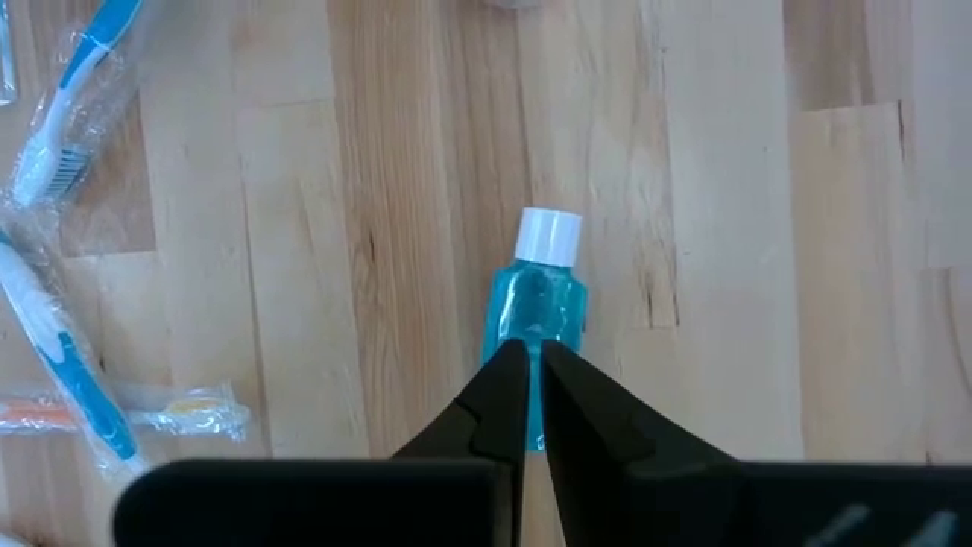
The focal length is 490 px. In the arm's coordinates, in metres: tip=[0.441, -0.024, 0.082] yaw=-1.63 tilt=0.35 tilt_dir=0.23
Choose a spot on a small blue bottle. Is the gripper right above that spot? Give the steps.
Small blue bottle: at (538, 301)
Spot straight below the gripper: (535, 321)
Offset right in the image ≈ 0.002 m
Offset up in the image ≈ 0.008 m
Image right, in the arm's axes = (cos(yaw), sin(yaw)) = (cos(-1.63), sin(-1.63)) = (-0.059, -0.998)
Image up, in the arm's axes = (-sin(yaw), cos(yaw)) = (0.998, -0.059)
Move = offset right · image right + offset up · image up = 0.002 · (-0.059, -0.998) + 0.008 · (0.998, -0.059) = (0.008, -0.002) m
Goal = tip + move = (0.441, -0.024) + (0.008, -0.002) = (0.449, -0.026) m
Distance to move = √(0.008² + (-0.002)²) = 0.008 m
Lined up (within 0.02 m)? 0.008 < 0.02, so yes
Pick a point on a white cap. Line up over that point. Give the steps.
White cap: at (549, 240)
Spot straight below the gripper: (535, 321)
Offset right in the image ≈ 0.005 m
Offset up in the image ≈ 0.029 m
Image right, in the arm's axes = (cos(yaw), sin(yaw)) = (cos(-1.63), sin(-1.63)) = (-0.059, -0.998)
Image up, in the arm's axes = (-sin(yaw), cos(yaw)) = (0.998, -0.059)
Move = offset right · image right + offset up · image up = 0.005 · (-0.059, -0.998) + 0.029 · (0.998, -0.059) = (0.029, -0.007) m
Goal = tip + move = (0.441, -0.024) + (0.029, -0.007) = (0.470, -0.031) m
Distance to move = √(0.029² + (-0.007)²) = 0.030 m
Lined up before the move (within 0.02 m)? 0.030 ≥ 0.02, so no
